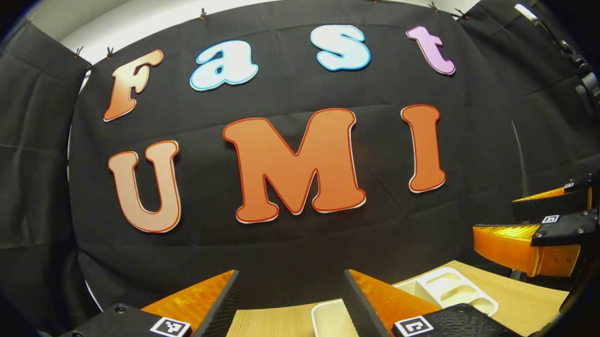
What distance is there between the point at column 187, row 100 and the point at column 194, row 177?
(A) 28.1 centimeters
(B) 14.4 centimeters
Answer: (A)
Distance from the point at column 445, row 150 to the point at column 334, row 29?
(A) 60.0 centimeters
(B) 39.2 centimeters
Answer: (A)
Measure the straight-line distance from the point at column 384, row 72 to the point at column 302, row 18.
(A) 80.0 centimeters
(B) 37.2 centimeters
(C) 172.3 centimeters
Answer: (B)
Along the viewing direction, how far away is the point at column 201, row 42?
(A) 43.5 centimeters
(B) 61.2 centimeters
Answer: (B)
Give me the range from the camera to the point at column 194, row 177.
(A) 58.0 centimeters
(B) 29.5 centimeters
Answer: (A)
